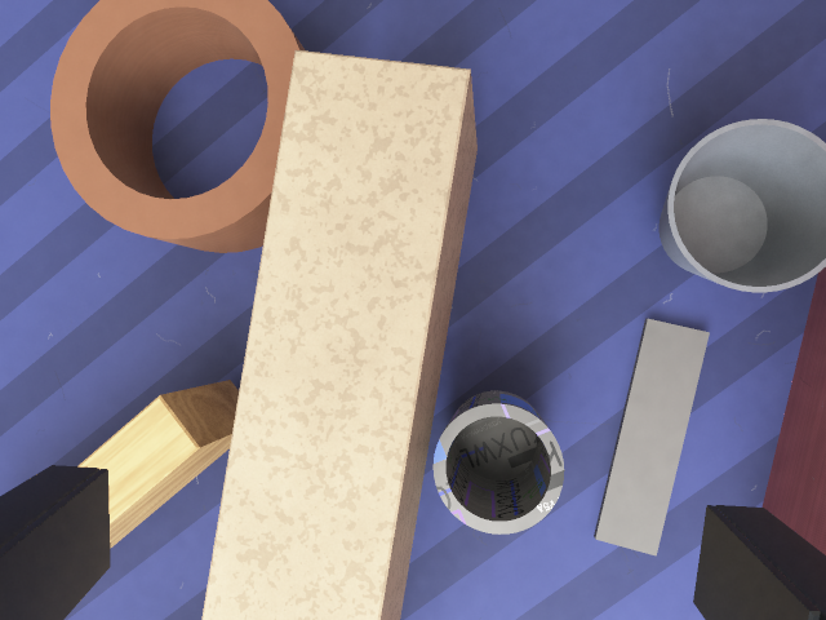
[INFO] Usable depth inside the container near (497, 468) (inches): 2.0
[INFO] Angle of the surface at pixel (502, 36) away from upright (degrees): 90
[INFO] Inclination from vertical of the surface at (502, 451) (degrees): 90
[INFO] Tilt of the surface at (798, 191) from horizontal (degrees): 79
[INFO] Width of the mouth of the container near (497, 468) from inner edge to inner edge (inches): 1.4
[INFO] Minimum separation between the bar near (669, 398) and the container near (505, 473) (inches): 1.1
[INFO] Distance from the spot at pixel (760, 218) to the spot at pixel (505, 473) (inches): 5.9
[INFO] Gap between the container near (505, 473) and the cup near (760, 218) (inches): 3.0
